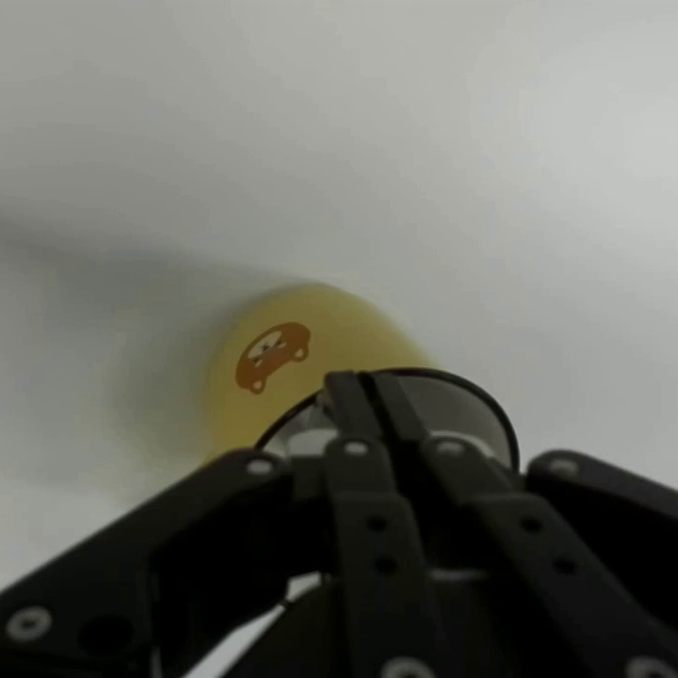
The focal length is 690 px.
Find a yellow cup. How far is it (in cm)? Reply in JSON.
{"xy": [312, 330], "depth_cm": 23.4}
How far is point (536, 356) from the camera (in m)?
0.310
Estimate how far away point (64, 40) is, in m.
0.217
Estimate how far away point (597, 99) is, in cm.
26.2
